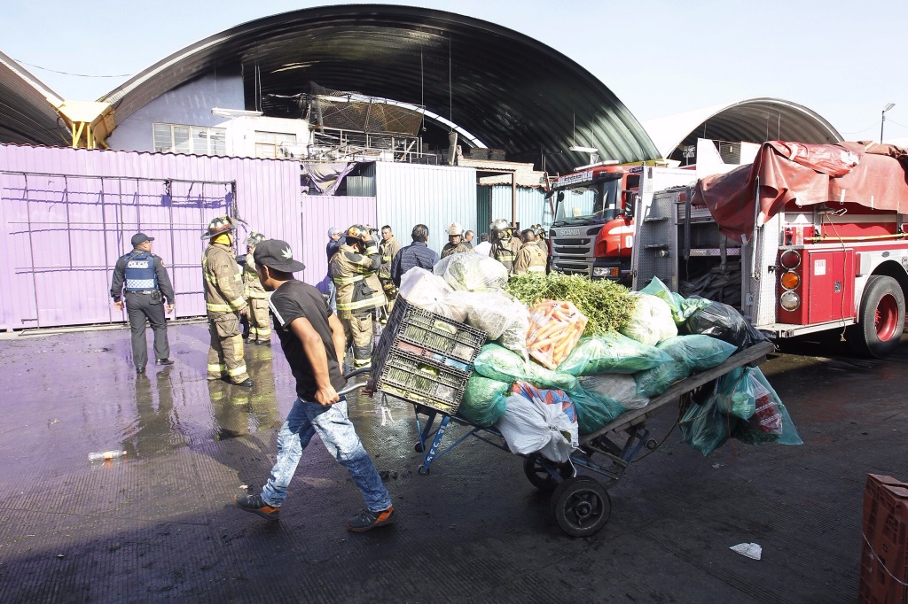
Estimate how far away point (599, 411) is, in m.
3.520
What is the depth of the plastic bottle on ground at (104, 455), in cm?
495.7
